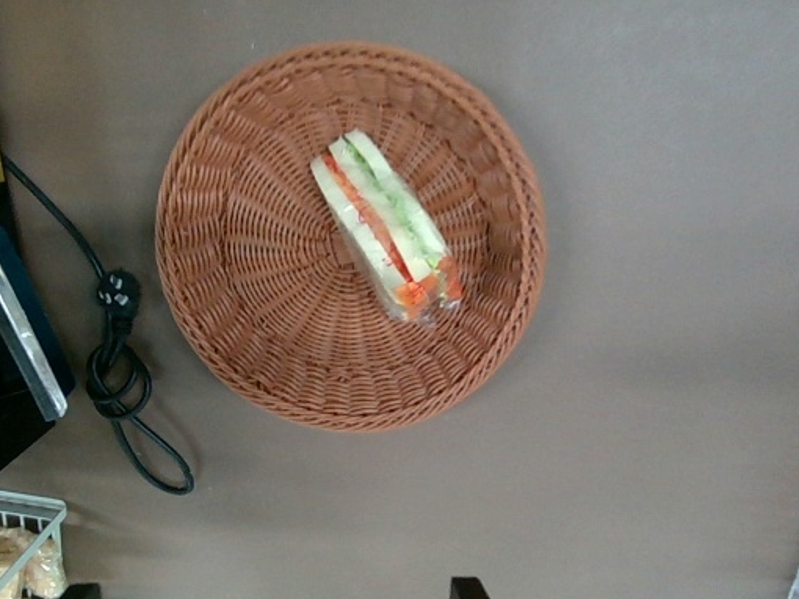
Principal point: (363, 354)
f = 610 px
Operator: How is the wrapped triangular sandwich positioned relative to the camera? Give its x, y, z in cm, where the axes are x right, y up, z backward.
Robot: [1.6, 8.4, -39.8]
